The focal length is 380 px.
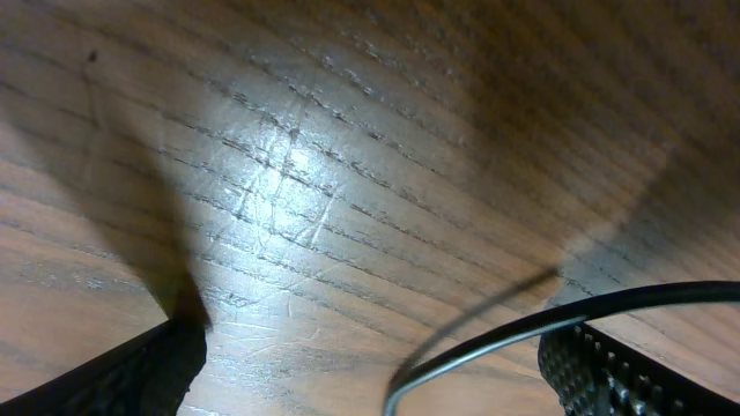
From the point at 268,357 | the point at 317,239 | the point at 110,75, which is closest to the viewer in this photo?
the point at 110,75

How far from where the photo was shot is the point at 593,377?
0.08m

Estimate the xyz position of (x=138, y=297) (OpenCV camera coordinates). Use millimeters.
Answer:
(-54, 20, 85)

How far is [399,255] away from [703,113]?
0.06 m

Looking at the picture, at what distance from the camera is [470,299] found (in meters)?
0.09

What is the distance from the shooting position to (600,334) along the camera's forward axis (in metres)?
0.08

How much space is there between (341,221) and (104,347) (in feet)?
0.26

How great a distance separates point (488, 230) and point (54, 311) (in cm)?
10.1

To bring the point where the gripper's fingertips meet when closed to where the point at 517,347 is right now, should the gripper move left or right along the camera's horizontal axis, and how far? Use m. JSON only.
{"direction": "right", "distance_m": 0.043}

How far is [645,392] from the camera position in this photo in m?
0.07

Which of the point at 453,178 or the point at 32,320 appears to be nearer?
the point at 453,178

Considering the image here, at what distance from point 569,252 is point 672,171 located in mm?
25

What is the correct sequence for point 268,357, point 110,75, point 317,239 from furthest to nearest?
1. point 268,357
2. point 317,239
3. point 110,75

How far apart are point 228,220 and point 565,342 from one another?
83 mm

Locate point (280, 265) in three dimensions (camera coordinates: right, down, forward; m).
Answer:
(-0.020, 0.012, 0.080)

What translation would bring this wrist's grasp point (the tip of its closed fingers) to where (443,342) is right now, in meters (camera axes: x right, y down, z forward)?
(0.021, 0.004, 0.010)

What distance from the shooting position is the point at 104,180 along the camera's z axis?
6.3cm

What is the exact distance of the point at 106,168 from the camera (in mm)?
62

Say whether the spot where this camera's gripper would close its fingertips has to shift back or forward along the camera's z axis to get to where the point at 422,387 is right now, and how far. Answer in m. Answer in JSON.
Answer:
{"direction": "forward", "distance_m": 0.030}

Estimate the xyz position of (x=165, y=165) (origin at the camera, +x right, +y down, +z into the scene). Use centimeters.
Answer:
(-3.4, -0.7, 6.2)

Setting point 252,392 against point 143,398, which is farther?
point 252,392

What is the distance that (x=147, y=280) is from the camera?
0.267 ft

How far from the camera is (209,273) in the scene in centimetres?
8.1

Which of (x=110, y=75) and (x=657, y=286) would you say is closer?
(x=110, y=75)

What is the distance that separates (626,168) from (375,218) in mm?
47

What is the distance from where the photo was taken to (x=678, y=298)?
3.45 inches

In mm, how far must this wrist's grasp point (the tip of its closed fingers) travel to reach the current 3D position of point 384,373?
28
